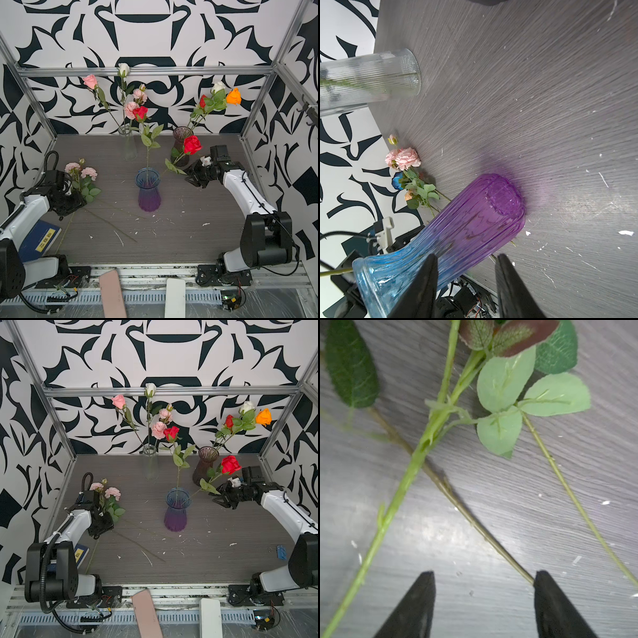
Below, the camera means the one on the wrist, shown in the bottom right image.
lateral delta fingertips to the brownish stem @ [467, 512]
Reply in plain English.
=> Should be 0.9 cm left.
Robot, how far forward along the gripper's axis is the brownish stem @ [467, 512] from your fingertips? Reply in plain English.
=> Approximately 6.2 cm.
